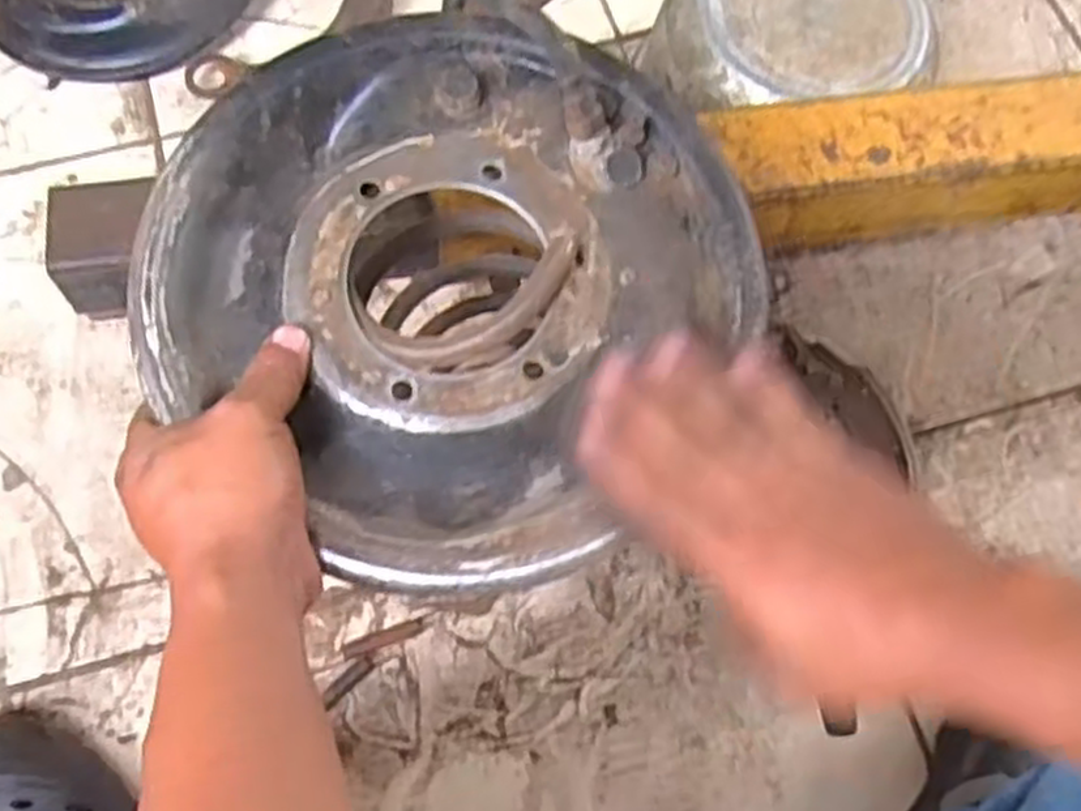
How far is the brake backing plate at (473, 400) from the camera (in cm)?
43.9
